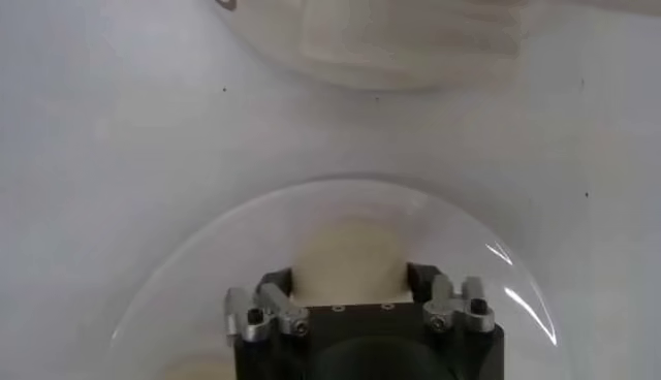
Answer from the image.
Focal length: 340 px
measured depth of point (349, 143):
253 mm
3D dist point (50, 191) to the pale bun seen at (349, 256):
203 mm
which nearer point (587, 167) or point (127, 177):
Point (127, 177)
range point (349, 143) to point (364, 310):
131 mm
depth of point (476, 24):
270 mm
